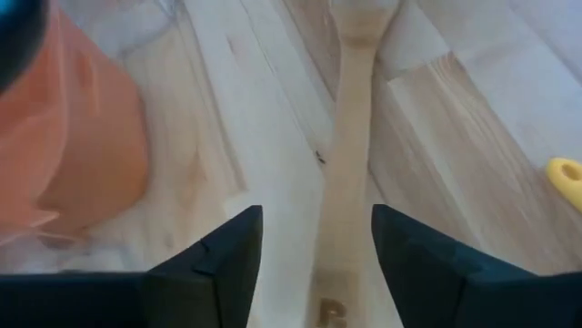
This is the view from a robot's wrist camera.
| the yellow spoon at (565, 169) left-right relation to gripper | Right. |
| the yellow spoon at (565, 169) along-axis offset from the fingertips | 0.04m. |
